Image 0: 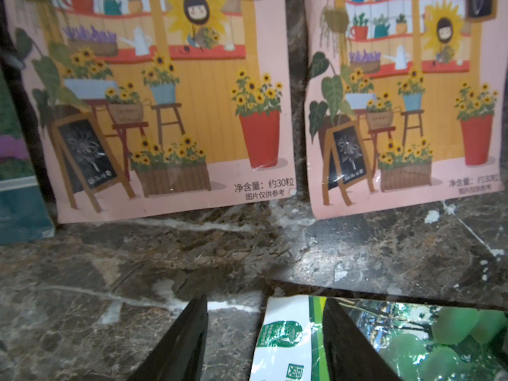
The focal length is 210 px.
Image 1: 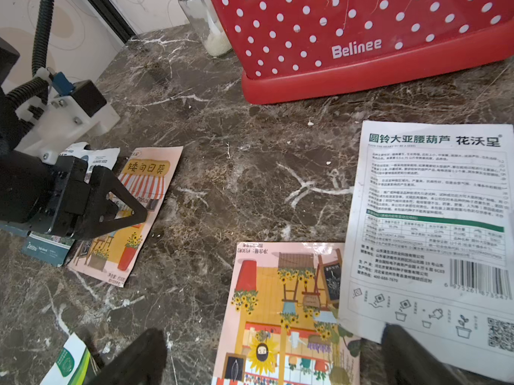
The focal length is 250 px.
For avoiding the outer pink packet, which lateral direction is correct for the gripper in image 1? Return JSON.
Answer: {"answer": "right"}
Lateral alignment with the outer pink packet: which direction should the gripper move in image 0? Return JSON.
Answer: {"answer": "right"}
